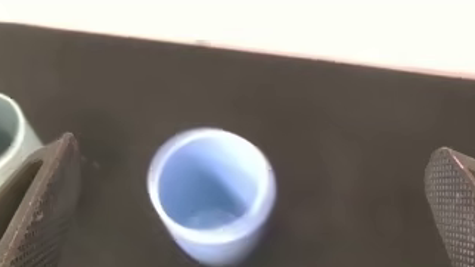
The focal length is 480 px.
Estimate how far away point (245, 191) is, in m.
0.38
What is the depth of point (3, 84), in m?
0.48
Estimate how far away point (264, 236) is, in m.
0.41
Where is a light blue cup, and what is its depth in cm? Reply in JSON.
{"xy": [211, 177], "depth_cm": 37.4}
